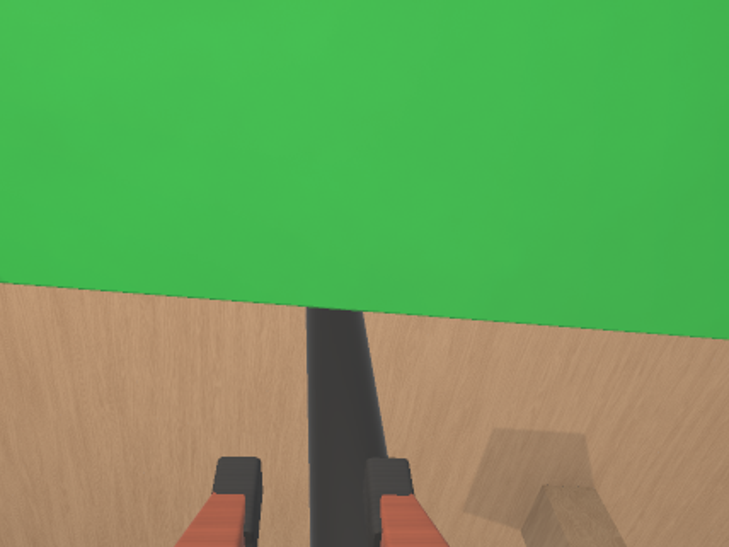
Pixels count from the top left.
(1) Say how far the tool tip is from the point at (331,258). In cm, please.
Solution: 16.4cm.
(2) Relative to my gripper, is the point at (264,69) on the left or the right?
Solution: Left.
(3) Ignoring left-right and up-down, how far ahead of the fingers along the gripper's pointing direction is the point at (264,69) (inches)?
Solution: 6.4in.
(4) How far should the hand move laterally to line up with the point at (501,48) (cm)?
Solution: 7.5cm right.
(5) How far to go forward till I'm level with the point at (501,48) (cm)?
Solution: 16.5cm.
